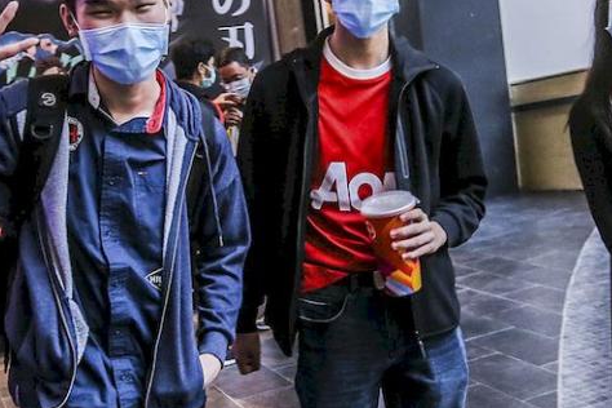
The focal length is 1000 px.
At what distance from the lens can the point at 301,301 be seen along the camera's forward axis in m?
2.27

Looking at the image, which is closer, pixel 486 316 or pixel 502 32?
pixel 486 316

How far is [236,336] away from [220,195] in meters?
0.43

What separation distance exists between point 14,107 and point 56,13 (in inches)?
196

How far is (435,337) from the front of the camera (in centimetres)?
224

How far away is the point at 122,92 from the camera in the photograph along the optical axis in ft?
6.42

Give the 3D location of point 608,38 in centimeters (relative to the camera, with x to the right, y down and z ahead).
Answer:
(76, -41, 250)

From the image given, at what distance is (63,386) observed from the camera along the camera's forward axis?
176 centimetres

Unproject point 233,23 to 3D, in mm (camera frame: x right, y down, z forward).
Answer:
(-453, -1120, 6399)

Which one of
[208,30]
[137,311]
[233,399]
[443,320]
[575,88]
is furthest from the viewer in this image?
[575,88]

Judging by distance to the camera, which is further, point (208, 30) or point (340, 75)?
point (208, 30)

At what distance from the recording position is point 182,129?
6.49ft

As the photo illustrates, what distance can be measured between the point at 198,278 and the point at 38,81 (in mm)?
510

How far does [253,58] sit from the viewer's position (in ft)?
21.2

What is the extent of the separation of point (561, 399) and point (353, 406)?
224 cm

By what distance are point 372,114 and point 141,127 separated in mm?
564

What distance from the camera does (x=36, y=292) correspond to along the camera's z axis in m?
1.78

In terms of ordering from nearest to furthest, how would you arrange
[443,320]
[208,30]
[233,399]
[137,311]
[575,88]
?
[137,311]
[443,320]
[233,399]
[208,30]
[575,88]

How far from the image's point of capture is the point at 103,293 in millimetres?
1840

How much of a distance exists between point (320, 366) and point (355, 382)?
9 cm

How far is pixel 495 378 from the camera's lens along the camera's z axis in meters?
4.65

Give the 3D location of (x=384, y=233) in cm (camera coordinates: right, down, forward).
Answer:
(16, 6, 205)
